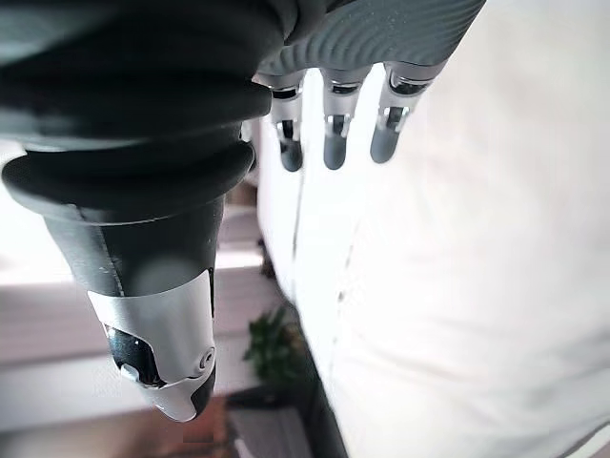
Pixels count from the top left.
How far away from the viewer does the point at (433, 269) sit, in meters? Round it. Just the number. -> 0.49
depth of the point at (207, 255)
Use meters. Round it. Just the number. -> 0.08
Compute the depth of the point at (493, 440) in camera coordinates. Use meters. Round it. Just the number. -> 0.50
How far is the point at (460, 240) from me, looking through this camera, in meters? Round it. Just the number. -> 0.44
